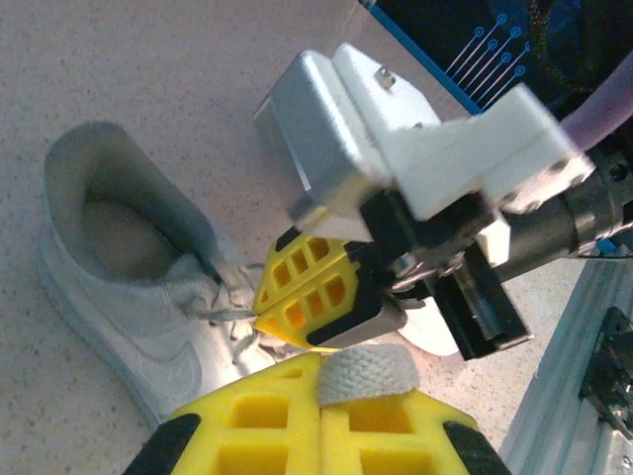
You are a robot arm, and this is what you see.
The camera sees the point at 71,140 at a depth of 19.1 cm.
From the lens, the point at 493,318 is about 12.3 cm away.
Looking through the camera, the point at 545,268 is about 54.3 cm away.
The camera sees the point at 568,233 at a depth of 13.8 cm.
